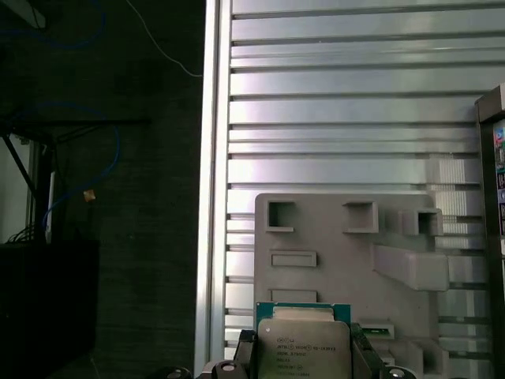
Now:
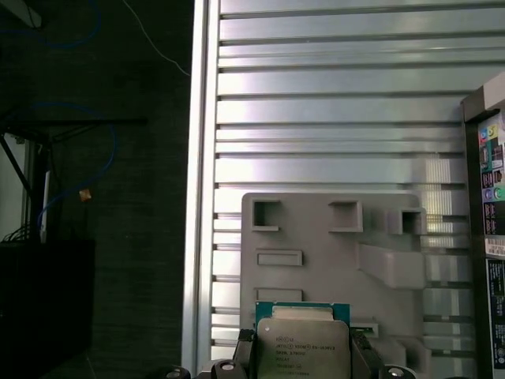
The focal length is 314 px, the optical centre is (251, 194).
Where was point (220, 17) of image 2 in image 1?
[232, 17]
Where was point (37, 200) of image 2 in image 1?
[42, 201]
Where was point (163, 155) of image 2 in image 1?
[168, 155]
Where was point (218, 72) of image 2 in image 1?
[230, 72]
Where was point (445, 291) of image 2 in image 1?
[460, 292]
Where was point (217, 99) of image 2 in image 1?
[229, 100]
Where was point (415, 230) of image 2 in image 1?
[431, 230]
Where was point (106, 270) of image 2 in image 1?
[110, 271]
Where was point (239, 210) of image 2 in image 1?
[252, 211]
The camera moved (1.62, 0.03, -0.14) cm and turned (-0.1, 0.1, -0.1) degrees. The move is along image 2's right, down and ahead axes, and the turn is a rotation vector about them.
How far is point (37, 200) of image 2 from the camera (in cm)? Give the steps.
Same point in image 1: (42, 201)
Lens distortion: small
Corrected for the turn = (42, 201) rotated by (0.1, -0.1, 0.1) degrees = (41, 200)
Parallax in x = 41 - 37 = 4 px, too small to triangulate
Depth by eye ≈ 127.5 cm
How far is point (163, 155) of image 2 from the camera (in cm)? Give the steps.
Same point in image 1: (168, 155)
Lens distortion: small
Corrected for the turn = (168, 155) rotated by (0.1, -0.1, 0.1) degrees = (167, 154)
Parallax in x = 167 - 163 = 4 px, too small to triangulate
Depth by eye ≈ 132.3 cm
